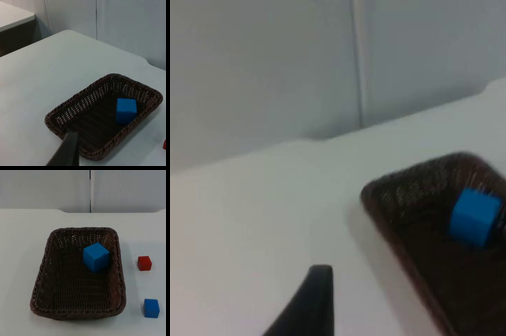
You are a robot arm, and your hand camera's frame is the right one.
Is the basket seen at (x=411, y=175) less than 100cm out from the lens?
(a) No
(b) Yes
b
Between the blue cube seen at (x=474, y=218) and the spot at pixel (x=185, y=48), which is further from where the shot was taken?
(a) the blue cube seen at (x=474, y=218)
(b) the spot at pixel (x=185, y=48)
b
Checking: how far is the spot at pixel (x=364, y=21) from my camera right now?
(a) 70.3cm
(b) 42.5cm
a
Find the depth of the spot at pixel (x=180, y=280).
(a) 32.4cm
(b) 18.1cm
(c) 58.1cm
c
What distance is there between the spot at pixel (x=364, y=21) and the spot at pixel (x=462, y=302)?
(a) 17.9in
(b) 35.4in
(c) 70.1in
a
